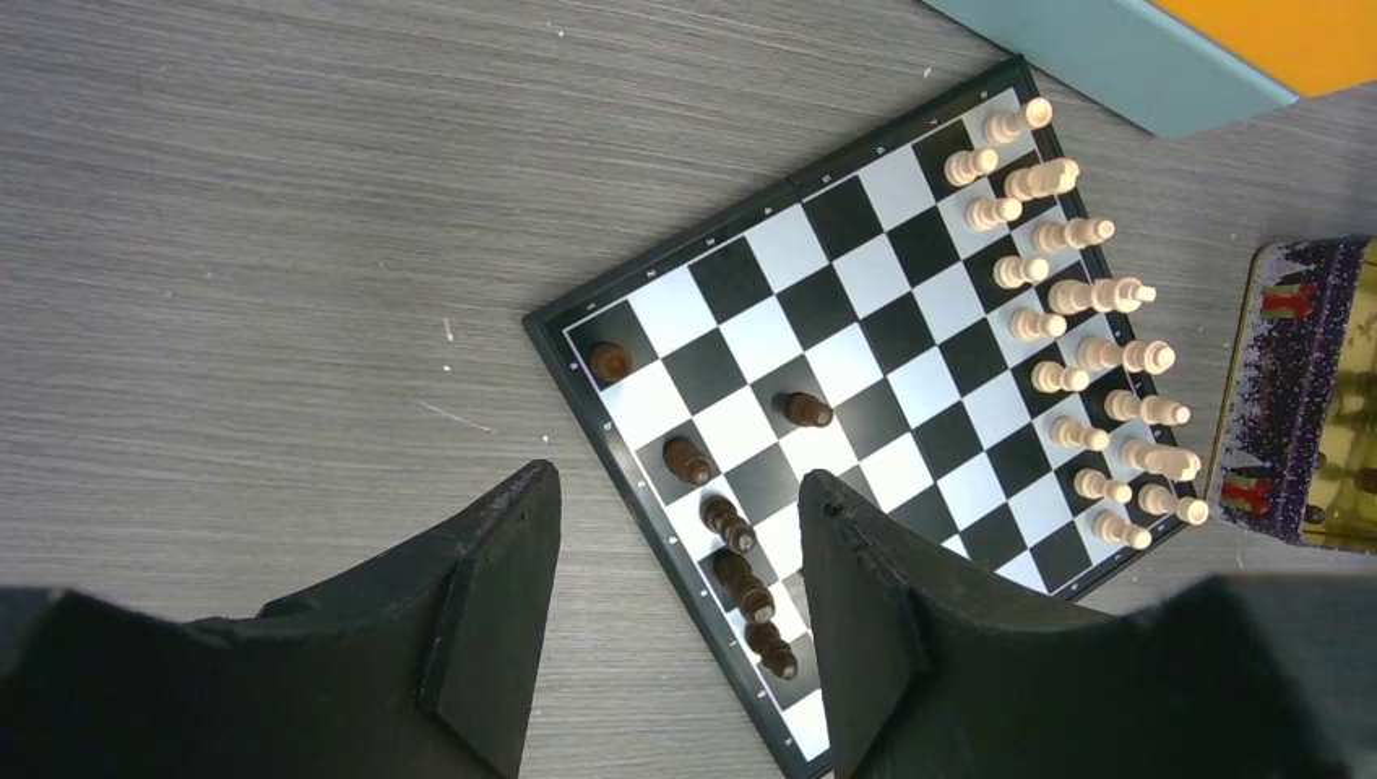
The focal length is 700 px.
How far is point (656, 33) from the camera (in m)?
0.327
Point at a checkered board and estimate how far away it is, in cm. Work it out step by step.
Position in the image: (824, 296)
Edge pixels: (657, 553), (1101, 314)
Size in pixels = √((1101 − 657)² + (553 − 314)²) = 504 px
True size ≈ 26.6 cm
Depth = focal length × true size ÷ size in pixels = 700 × 26.6 ÷ 504 = 36.9 cm
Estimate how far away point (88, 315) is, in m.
0.289
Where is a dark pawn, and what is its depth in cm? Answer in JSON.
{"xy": [752, 599], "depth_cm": 29.7}
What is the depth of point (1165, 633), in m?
0.040
